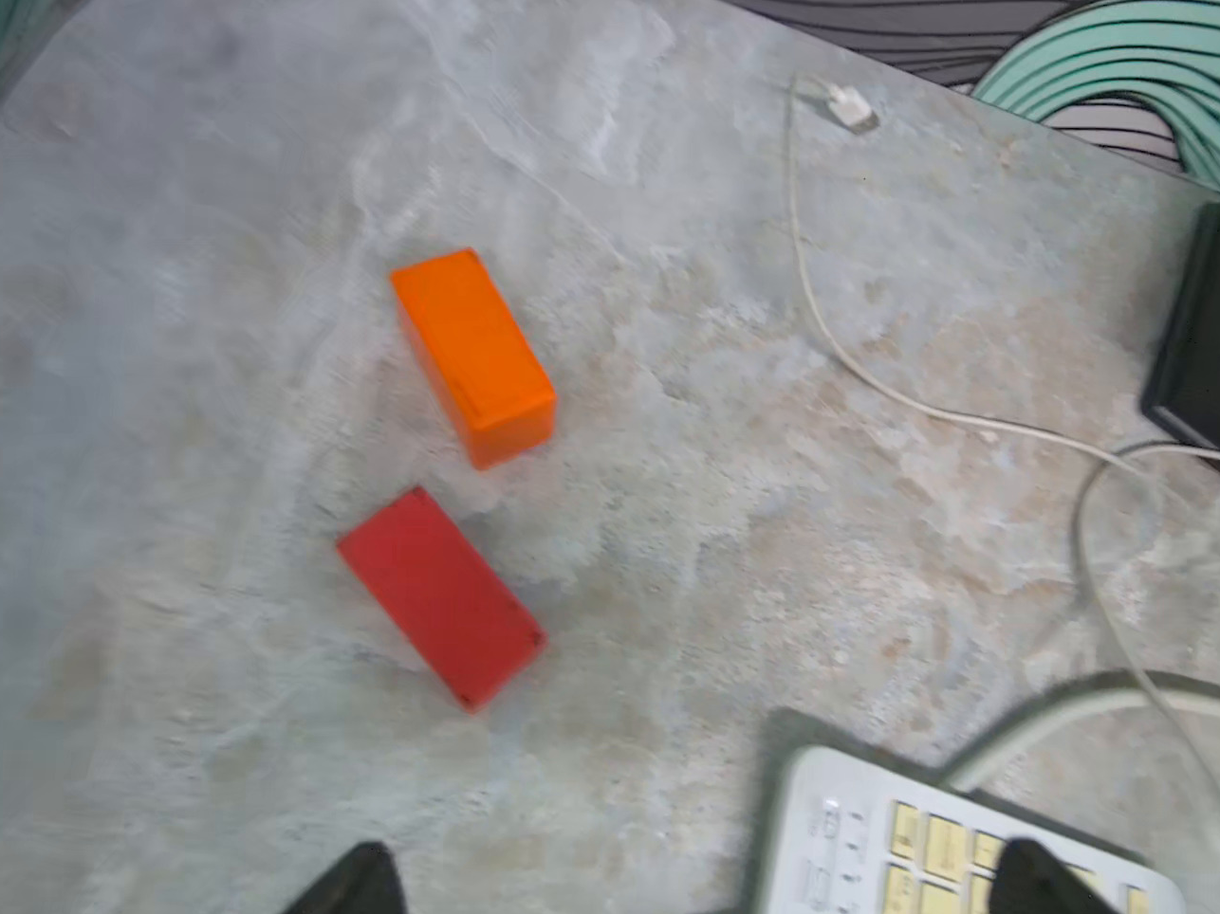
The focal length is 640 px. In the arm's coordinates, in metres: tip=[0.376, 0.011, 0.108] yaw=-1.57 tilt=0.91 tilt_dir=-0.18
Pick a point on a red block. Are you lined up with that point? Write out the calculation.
Red block: at (470, 628)
Going straight down, the gripper lands at: (609, 843)
Error right in the image ≈ -0.045 m
Error up in the image ≈ 0.053 m
Image right, in the arm's axes = (cos(yaw), sin(yaw)) = (cos(-1.57), sin(-1.57)) = (0.001, -1.000)
Image up, in the arm's axes = (-sin(yaw), cos(yaw)) = (1.000, 0.001)
Move = error right × image right + error up × image up = -0.045 × (0.001, -1.000) + 0.053 × (1.000, 0.001) = (0.053, 0.045) m
Goal = tip + move = (0.376, 0.011) + (0.053, 0.045) = (0.429, 0.056) m
Length of the move = √(0.053² + 0.045²) = 0.070 m
Lined up (within 0.02 m)? 0.070 ≥ 0.02, so no
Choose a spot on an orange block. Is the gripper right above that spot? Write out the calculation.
Orange block: at (495, 391)
Going straight down, the gripper lands at: (609, 843)
Error right in the image ≈ -0.045 m
Error up in the image ≈ 0.119 m
Image right, in the arm's axes = (cos(yaw), sin(yaw)) = (cos(-1.57), sin(-1.57)) = (0.001, -1.000)
Image up, in the arm's axes = (-sin(yaw), cos(yaw)) = (1.000, 0.001)
Move = error right × image right + error up × image up = -0.045 × (0.001, -1.000) + 0.119 × (1.000, 0.001) = (0.119, 0.045) m
Goal = tip + move = (0.376, 0.011) + (0.119, 0.045) = (0.495, 0.056) m
Length of the move = √(0.119² + 0.045²) = 0.127 m
Lined up (within 0.02 m)? 0.127 ≥ 0.02, so no
